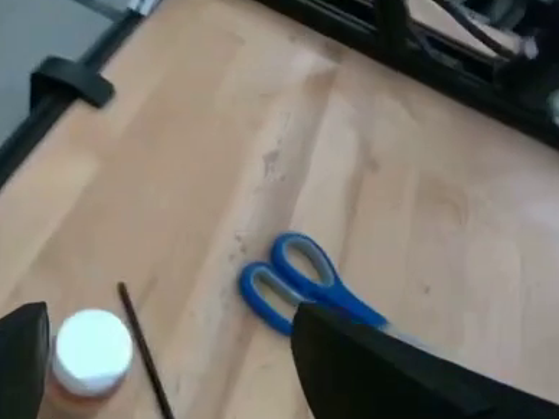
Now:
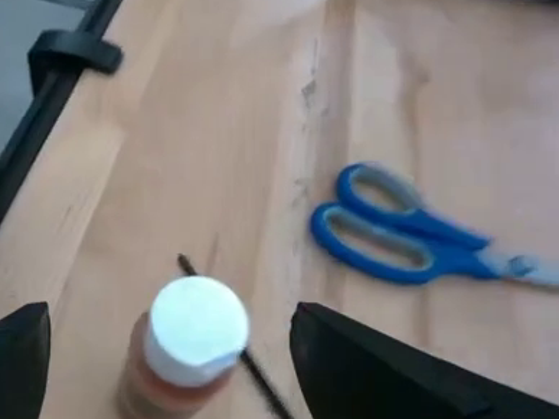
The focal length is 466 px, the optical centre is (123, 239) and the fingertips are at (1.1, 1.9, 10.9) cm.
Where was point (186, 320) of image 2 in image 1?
[83, 343]
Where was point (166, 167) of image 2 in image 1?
[127, 202]
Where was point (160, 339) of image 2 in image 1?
[59, 354]
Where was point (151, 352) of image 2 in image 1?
[54, 363]
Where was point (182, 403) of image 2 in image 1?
[75, 407]
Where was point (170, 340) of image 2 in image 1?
[67, 356]
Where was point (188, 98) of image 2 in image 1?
[161, 144]
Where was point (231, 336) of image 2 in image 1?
[116, 361]
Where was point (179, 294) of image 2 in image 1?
[84, 322]
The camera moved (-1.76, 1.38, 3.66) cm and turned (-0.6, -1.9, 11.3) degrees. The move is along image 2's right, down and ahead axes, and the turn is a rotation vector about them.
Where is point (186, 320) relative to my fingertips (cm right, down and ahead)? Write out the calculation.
Match in image 1: (83, 343)
Lens distortion: small
Without the rotation = (83, 343) rotated by (0.6, 1.9, -11.3) degrees = (119, 342)
Parallax in x = 119 - 186 = -67 px
Pixels from centre = 119 - 123 = -4 px
Depth = (focal length * move right - pixels from centre * move ahead) / parallax = (466 * (-1.76) - (-4) * 3.66) / (-67) = (-820.16 - (-14.64)) / (-67) = -805.52 / (-67) = 12.0 cm
Right of the camera = (x - centre x) * depth / focal length = (186 - 123) * 12.0 / 466 = 1.6 cm
Down from the camera = (y - centre y) * depth / focal length = (320 - 239) * 12.0 / 466 = 2.1 cm
From the fingertips = (right, down, depth) - fingertips = (1.6, 2.1, 12.0) - (1.1, 1.9, 10.9) = (0.5, 0.2, 1.1) cm
Would closing now pinch that exact spot? maybe
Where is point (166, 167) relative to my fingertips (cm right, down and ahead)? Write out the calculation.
Match in image 1: (127, 202)
Lens distortion: small
Without the rotation = (127, 202) rotated by (0.6, 1.9, -11.3) degrees = (135, 196)
Parallax in x = 135 - 166 = -31 px
Pixels from centre = 135 - 123 = 12 px
Depth = (focal length * move right - pixels from centre * move ahead) / parallax = (466 * (-1.76) - 12 * 3.66) / (-31) = (-820.16 - 43.92) / (-31) = -864.08 / (-31) = 27.9 cm
Right of the camera = (x - centre x) * depth / focal length = (166 - 123) * 27.9 / 466 = 2.6 cm
Down from the camera = (y - centre y) * depth / focal length = (167 - 239) * 27.9 / 466 = -4.3 cm
From the fingertips = (right, down, depth) - fingertips = (2.6, -4.3, 27.9) - (1.1, 1.9, 10.9) = (1.5, -6.2, 17.0) cm
Would closing now pinch that exact spot? no
